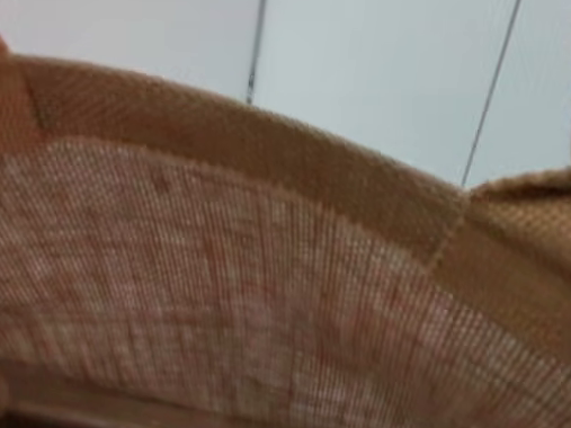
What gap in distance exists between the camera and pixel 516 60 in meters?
0.436

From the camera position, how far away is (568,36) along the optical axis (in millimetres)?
397

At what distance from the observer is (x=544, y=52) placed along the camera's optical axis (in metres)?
0.415

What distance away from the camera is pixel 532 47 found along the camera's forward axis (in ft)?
1.389

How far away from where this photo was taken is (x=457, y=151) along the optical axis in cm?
49.0

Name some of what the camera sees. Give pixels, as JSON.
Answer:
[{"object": "brown handbag", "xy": [251, 287]}]

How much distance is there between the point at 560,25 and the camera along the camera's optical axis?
1.319ft

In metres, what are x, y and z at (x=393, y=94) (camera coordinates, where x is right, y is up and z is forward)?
(0.088, 0.098, 0.559)

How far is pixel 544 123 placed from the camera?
418 millimetres

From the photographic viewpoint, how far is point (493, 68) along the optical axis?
45.5 centimetres

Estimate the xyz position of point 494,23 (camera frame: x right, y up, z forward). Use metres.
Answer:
(0.137, 0.125, 0.453)
